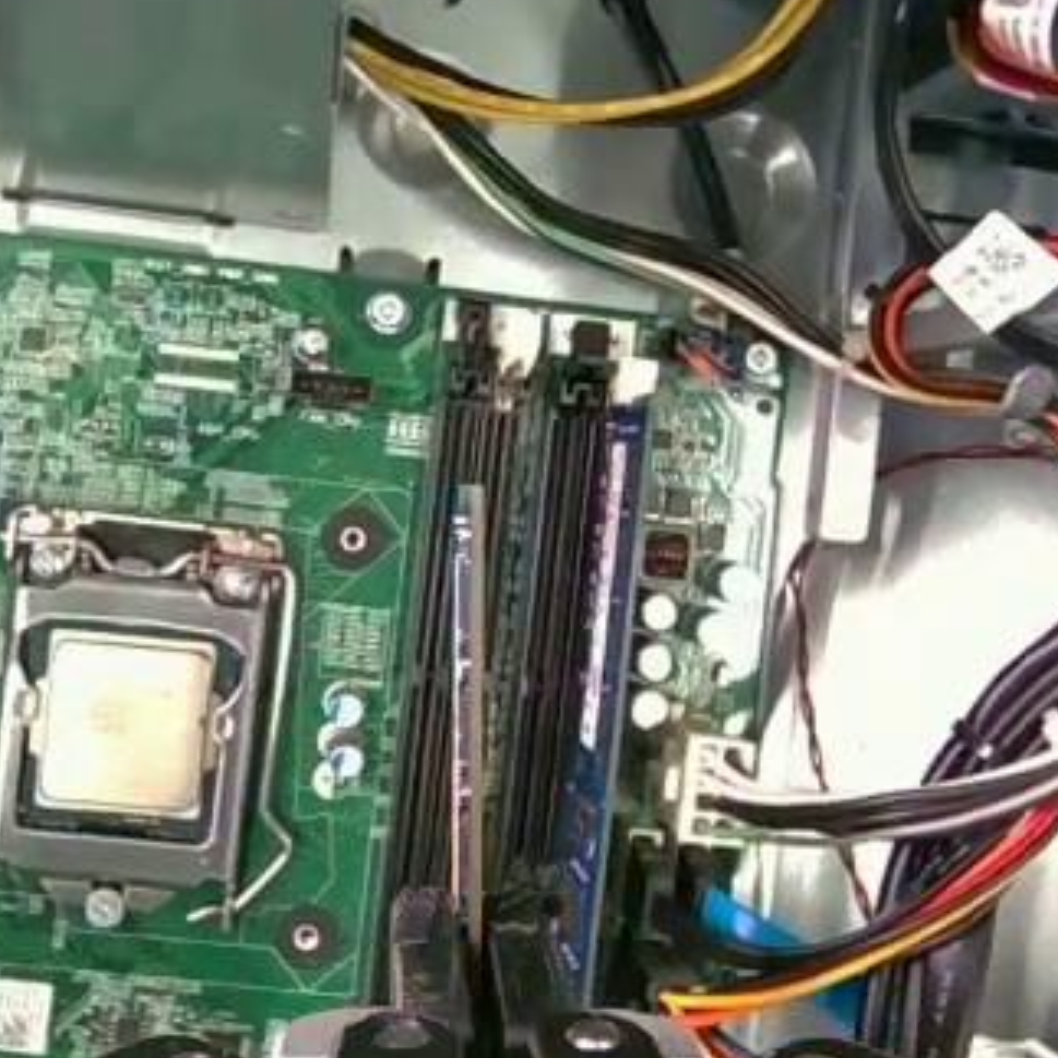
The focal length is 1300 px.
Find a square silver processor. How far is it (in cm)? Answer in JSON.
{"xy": [122, 699], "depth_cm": 23.7}
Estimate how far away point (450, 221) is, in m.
0.259
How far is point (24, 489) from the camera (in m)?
0.242
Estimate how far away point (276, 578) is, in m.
0.243
